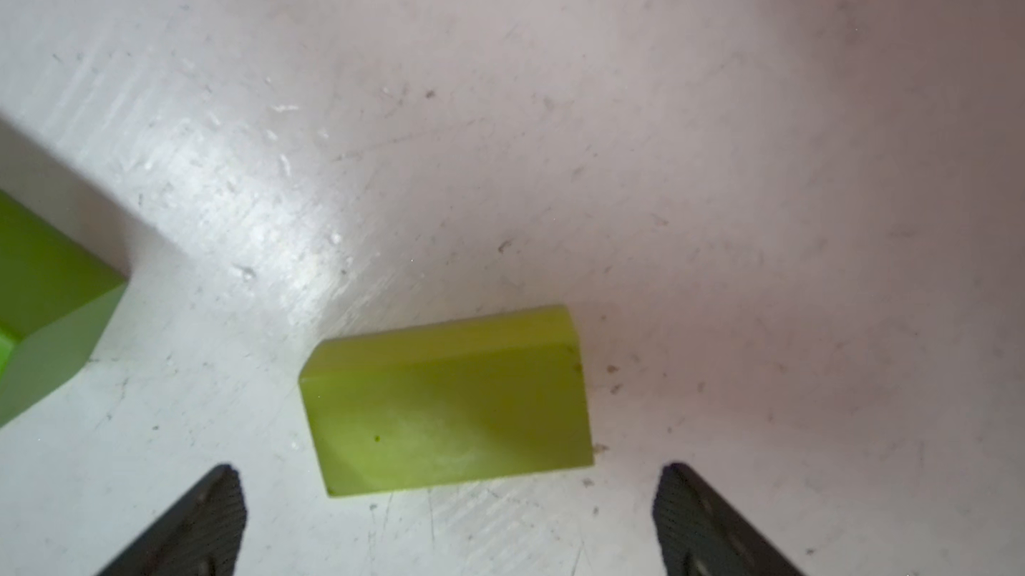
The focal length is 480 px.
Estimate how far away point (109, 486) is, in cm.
12.9
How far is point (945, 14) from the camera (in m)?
0.093
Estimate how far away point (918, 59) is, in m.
0.095
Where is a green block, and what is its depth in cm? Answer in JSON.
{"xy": [457, 401], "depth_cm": 10.3}
